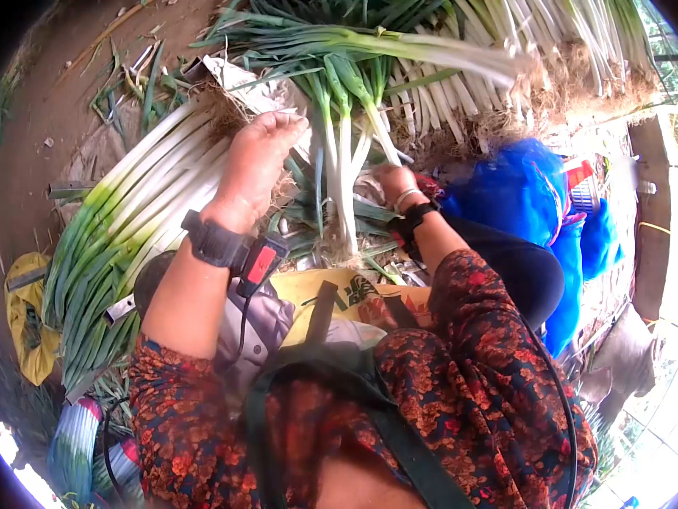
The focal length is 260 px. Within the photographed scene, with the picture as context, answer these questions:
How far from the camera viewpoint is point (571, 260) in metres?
0.543

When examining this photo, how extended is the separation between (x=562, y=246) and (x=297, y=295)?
29.22 inches

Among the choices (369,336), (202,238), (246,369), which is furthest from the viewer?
(369,336)

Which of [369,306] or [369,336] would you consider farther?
[369,306]

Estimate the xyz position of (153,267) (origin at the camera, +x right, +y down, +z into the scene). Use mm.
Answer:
(-229, 14, 263)

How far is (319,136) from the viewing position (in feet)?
2.081

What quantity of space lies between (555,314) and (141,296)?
97.1 centimetres

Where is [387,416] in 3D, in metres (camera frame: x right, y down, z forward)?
(0.040, 0.135, 0.185)

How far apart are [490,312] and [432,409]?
143 mm

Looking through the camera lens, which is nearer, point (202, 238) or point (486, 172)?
point (202, 238)

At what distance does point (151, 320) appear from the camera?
0.205 meters

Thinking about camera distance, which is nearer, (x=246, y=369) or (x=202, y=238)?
(x=202, y=238)

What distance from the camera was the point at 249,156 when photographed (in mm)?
213

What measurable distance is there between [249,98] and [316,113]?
0.197m

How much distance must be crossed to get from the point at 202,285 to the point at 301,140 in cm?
53.1

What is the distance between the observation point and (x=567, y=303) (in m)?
0.547

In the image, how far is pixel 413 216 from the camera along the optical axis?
429 mm

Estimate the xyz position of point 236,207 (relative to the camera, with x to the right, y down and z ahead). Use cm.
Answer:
(-9.2, -4.2, 21.9)

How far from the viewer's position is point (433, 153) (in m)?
0.667

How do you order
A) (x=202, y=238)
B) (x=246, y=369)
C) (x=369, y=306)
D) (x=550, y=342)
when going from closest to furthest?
1. (x=202, y=238)
2. (x=246, y=369)
3. (x=369, y=306)
4. (x=550, y=342)

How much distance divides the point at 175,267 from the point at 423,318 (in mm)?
382

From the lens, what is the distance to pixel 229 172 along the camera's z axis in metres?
0.218

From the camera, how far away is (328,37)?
1.580 feet
